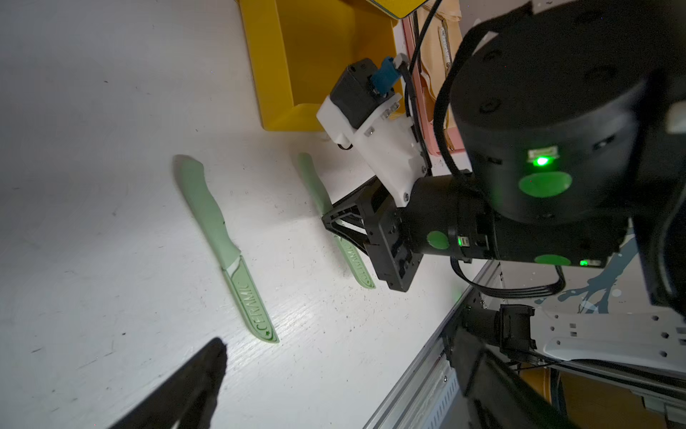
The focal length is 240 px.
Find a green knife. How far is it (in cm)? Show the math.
Location: (205, 210)
Edge pixels: (182, 156), (262, 340)
Size in pixels = sqrt((262 - 182)**2 + (340 - 156)**2) = 201 px
True size ~ 16.5 cm
Distance = focal length * true size / size in pixels = 240 * 16.5 / 201 = 19.7 cm
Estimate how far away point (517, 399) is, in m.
0.064
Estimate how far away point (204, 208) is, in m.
0.200
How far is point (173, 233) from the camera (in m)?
0.186
